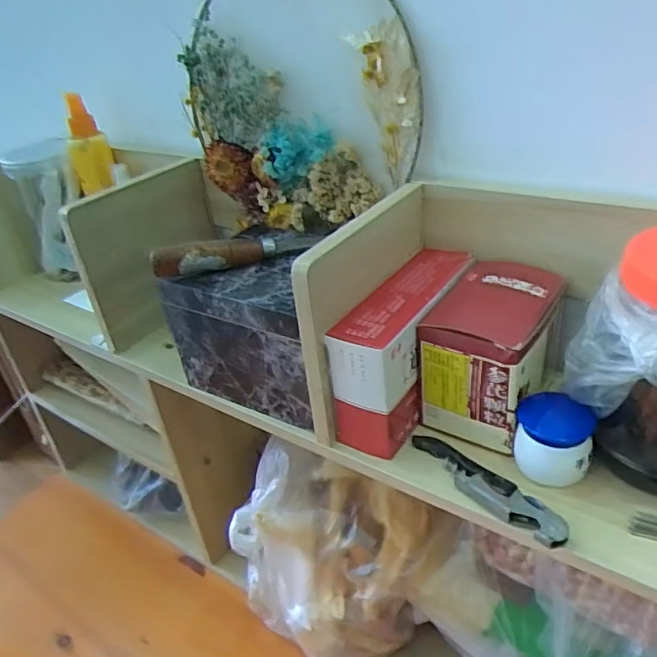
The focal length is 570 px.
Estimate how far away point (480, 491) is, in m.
0.360
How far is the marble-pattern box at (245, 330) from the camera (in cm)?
47.9
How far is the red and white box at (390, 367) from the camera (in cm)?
43.5
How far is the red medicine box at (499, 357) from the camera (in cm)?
41.1
